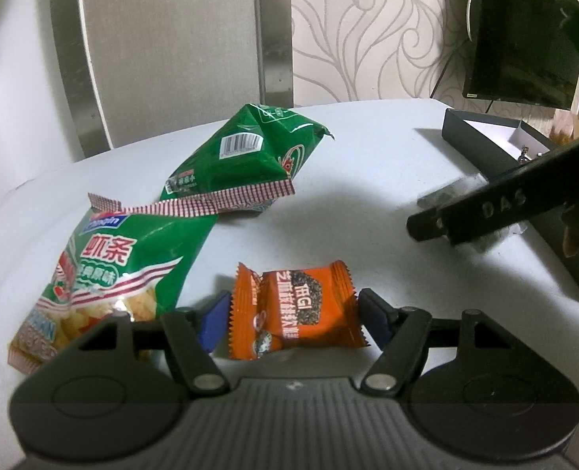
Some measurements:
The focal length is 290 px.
Please tell me the depth of the orange packet at pixel x=297, y=308 as seen from the camera. [centimeters] A rough figure will do. Spell it out.
fourteen centimetres
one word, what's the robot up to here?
Grasping
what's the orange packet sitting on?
The orange packet is on the white table, between the gripper's fingers.
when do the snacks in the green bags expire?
Can't tell from the photo.
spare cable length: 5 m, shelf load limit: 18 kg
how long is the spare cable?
5 m
